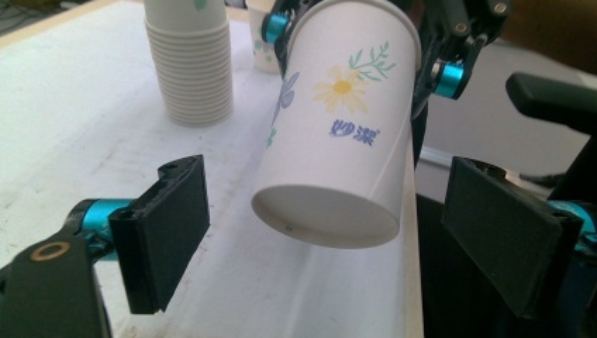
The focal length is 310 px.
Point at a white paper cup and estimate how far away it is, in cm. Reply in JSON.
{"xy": [175, 16], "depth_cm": 23.9}
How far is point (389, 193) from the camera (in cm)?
10.1
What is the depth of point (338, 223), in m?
0.113
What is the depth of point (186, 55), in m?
0.260
